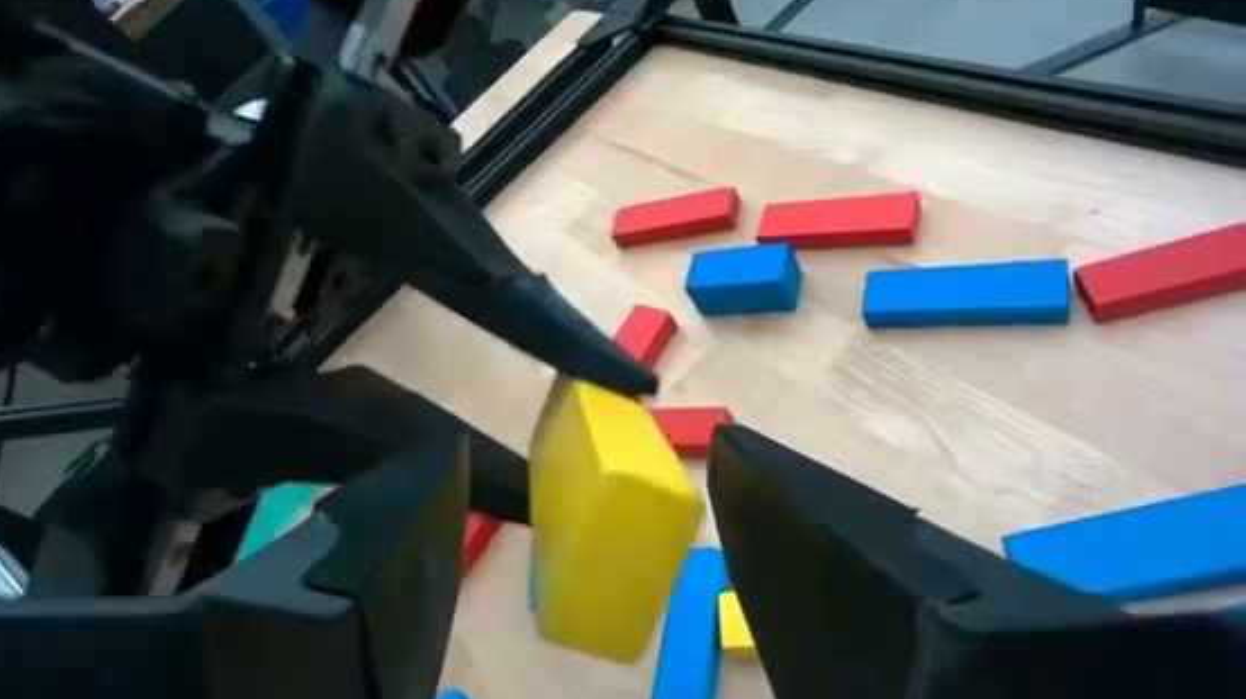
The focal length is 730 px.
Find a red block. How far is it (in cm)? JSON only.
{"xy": [1152, 279], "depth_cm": 31.9}
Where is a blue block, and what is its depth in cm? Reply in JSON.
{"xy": [1163, 549], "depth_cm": 26.2}
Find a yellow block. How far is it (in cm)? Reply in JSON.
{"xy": [612, 495], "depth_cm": 9.2}
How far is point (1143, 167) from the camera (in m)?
0.37
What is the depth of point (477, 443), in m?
0.15
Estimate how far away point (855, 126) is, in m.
0.49
